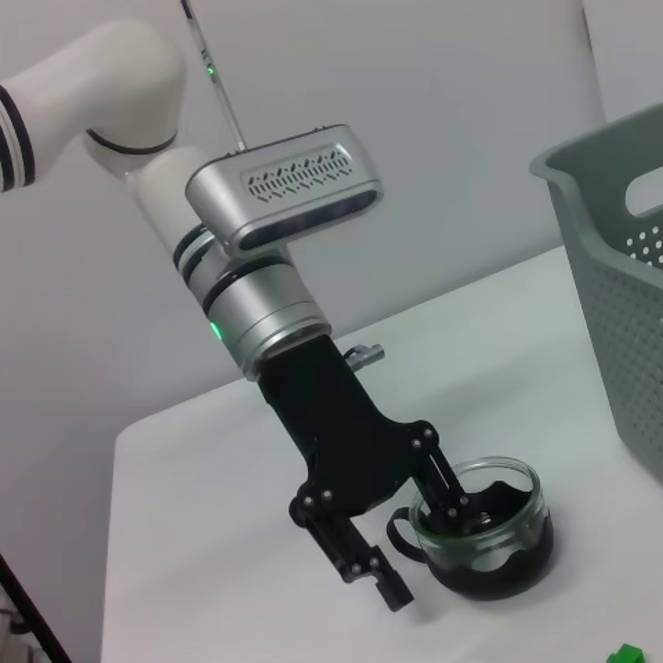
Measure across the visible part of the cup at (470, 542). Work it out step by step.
True size ~ 7.4 cm
Edge pixels: (432, 572), (540, 490)
Size in pixels = sqrt((540 - 432)**2 + (572 - 490)**2) = 136 px
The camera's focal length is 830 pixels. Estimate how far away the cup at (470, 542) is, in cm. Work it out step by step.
Distance = focal length * true size / size in pixels = 830 * 7.4 / 136 = 45.2 cm
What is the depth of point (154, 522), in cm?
64.4
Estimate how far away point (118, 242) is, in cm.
79.7
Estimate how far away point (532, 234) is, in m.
0.914
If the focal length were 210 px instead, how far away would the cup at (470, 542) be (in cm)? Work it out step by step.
Distance = focal length * true size / size in pixels = 210 * 7.4 / 136 = 11.4 cm
